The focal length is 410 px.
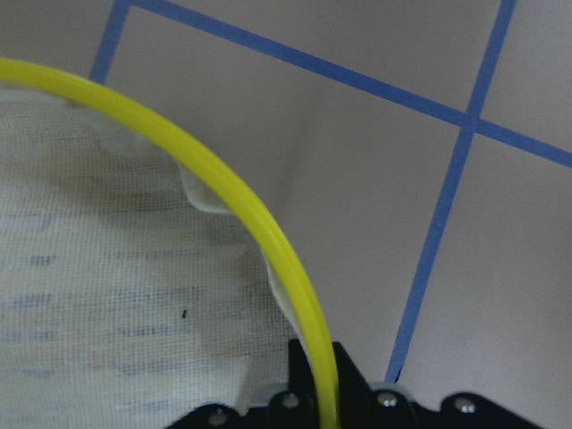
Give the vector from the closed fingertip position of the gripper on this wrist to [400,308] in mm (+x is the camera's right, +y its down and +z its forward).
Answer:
(61, 3, 111)

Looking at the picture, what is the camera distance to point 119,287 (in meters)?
0.156

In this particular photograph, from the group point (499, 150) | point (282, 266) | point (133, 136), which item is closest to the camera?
point (282, 266)

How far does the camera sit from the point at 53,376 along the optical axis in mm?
156

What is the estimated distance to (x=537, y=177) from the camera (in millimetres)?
279

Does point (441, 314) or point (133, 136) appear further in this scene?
point (441, 314)

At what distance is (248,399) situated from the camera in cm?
16.0

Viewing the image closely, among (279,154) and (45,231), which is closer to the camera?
(45,231)

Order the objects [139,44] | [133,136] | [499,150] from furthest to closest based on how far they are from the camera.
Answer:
[499,150] > [139,44] > [133,136]

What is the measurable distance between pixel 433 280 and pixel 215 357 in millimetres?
168

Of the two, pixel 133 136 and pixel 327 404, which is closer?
pixel 327 404

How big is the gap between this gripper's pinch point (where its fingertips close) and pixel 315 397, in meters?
0.035

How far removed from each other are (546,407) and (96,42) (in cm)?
38.0

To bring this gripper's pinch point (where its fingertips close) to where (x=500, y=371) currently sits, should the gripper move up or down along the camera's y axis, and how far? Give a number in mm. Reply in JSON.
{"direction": "down", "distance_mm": 48}

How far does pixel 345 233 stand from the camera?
266 millimetres

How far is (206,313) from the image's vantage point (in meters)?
0.158

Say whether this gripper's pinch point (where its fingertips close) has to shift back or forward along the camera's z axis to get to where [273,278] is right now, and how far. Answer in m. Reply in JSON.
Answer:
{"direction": "back", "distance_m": 0.034}

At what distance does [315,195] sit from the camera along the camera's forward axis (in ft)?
0.869

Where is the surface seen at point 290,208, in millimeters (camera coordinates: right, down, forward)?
(0, -2, 263)

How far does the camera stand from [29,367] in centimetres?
15.6

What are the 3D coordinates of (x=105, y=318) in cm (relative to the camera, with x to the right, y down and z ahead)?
(-7.0, 4.0, 15.6)

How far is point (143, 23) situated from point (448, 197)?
22.4 cm

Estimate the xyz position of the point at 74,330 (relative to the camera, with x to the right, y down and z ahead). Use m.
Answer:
(-0.082, 0.045, 0.155)

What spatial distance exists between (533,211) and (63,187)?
0.913 feet

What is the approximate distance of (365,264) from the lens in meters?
0.267

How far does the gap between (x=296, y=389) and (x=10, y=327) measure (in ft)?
0.367

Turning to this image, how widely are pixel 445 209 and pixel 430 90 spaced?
0.259 feet
